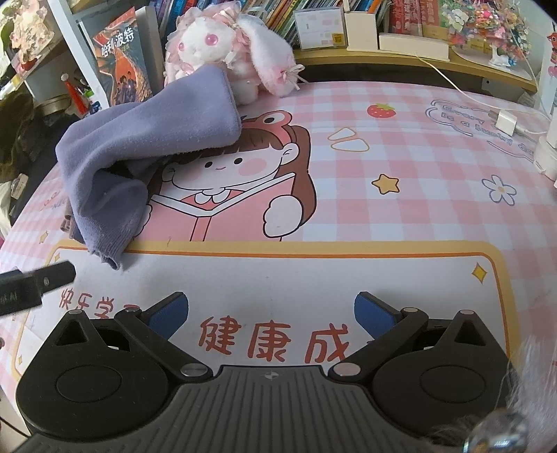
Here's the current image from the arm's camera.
Input: Give the pixel coordinates of the mat.
Output: <400, 157>
Input: Do you have the purple garment in sight?
Output: Yes.
